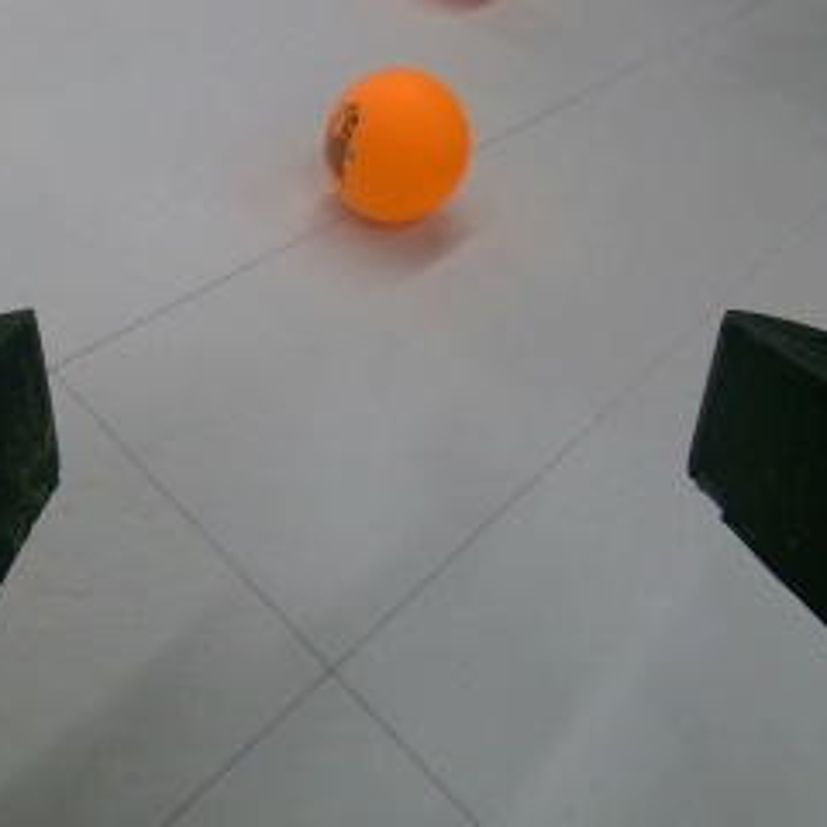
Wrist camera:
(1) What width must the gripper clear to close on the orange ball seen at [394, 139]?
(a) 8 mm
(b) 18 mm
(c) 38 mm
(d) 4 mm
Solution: (c)
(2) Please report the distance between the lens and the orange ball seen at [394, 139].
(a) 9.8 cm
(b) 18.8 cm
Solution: (b)
